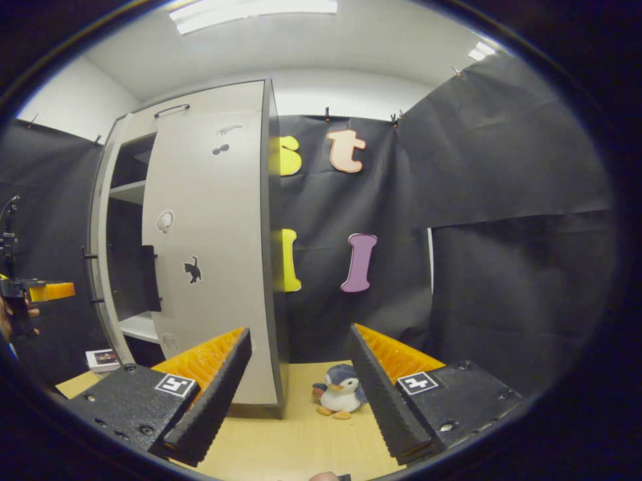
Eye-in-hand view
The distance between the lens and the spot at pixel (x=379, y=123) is 993 millimetres.
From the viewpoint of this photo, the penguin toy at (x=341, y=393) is 433 millimetres away.
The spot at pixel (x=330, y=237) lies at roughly 927 millimetres from the camera.
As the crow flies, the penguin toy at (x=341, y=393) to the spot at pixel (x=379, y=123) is 1363 millimetres.
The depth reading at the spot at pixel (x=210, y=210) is 379 millimetres.
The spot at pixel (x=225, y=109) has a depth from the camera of 389 millimetres.
